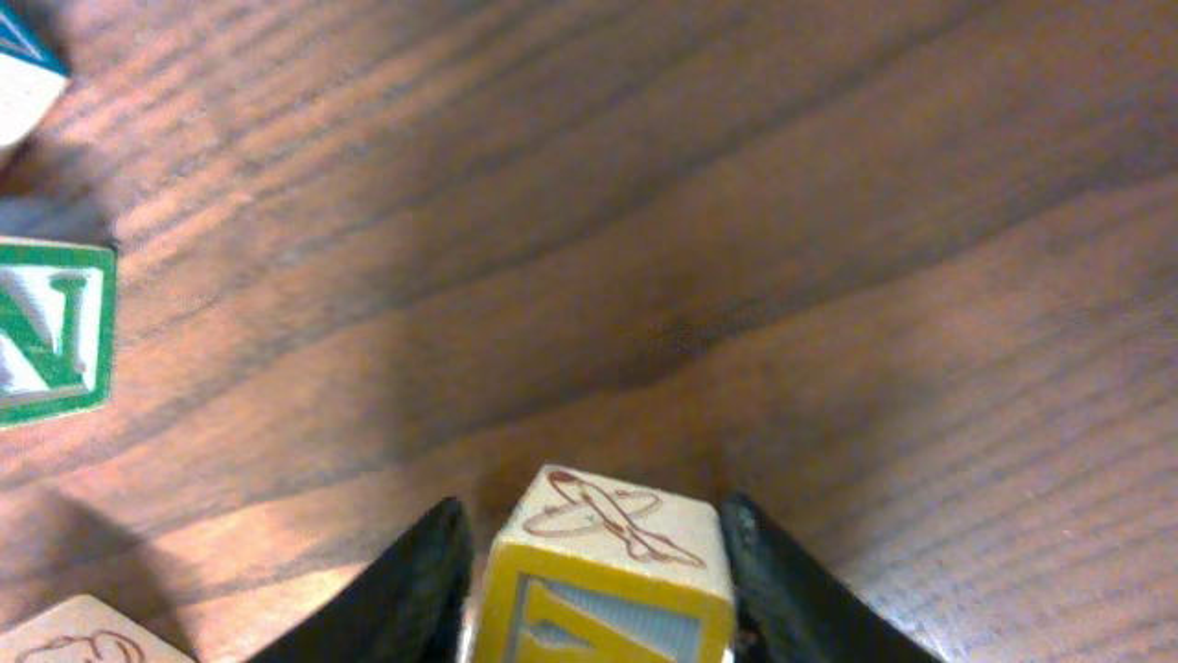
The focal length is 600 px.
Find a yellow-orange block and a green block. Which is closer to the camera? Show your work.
Yellow-orange block: pixel (608, 586), depth ≈ 7.2 cm
Green block: pixel (56, 275), depth ≈ 10.0 cm
Compare the depths: 7.2 < 10.0
Answer: yellow-orange block
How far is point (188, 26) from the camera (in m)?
0.106
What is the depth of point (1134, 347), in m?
0.087
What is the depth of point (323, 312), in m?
0.105
